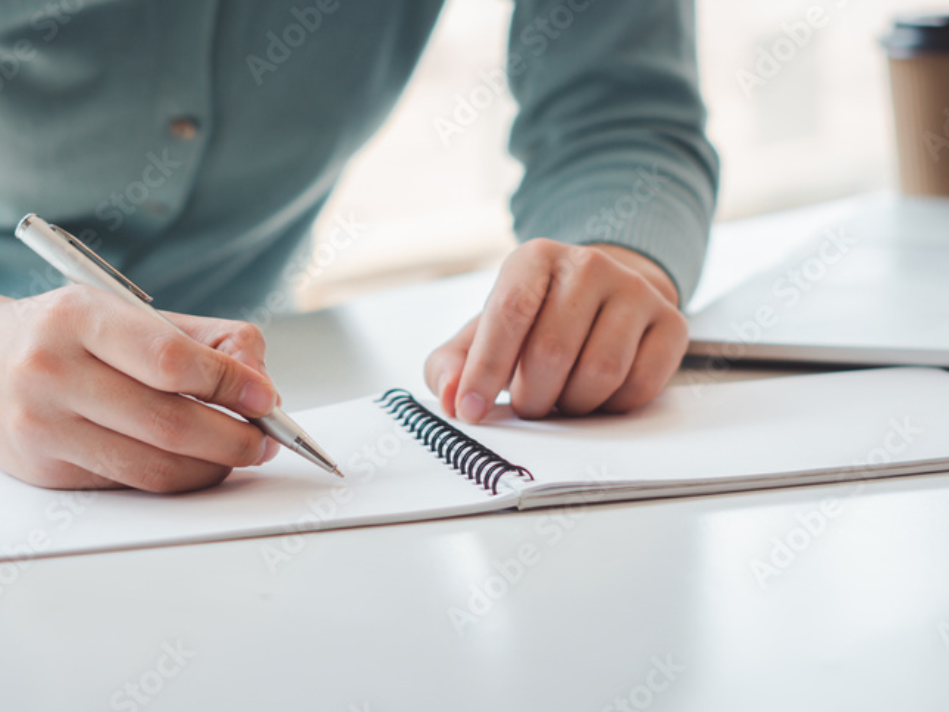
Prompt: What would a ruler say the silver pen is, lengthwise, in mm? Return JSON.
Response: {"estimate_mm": 138}

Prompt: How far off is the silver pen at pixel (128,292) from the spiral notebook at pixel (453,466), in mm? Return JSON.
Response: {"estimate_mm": 125}

